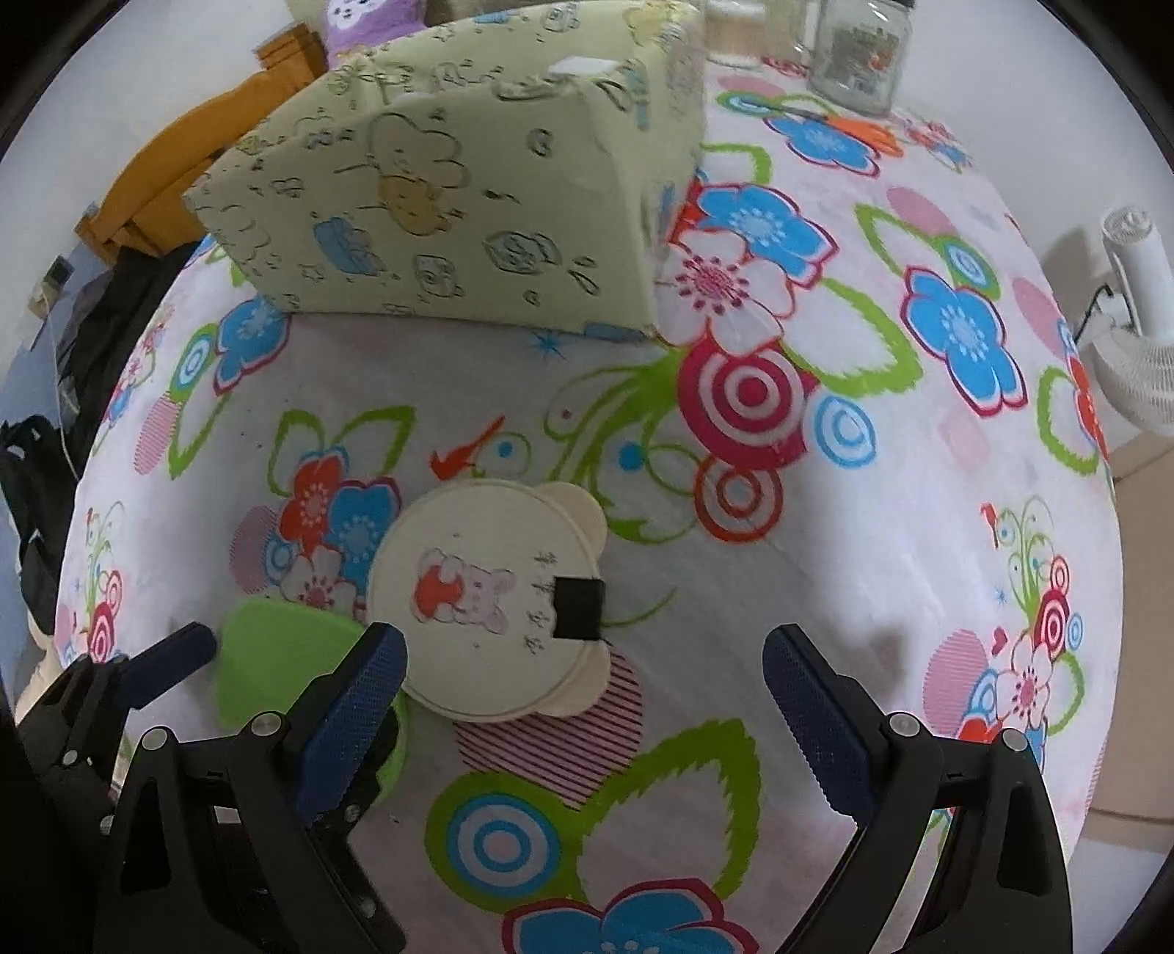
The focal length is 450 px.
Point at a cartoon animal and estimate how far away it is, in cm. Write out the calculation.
Position in the image: (454, 591)
Edge pixels: (458, 623), (467, 563)
Apparent span = √((467 - 458)² + (623 - 563)²) = 61 px
Real span ≈ 1.8 cm
Distance from the camera = focal length · real span / apparent span = 450 · 1.8 / 61 = 13.3 cm
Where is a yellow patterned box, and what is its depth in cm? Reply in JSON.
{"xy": [495, 166], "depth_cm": 8.8}
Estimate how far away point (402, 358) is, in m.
0.169
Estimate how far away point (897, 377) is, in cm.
14.2
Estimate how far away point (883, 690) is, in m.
0.112
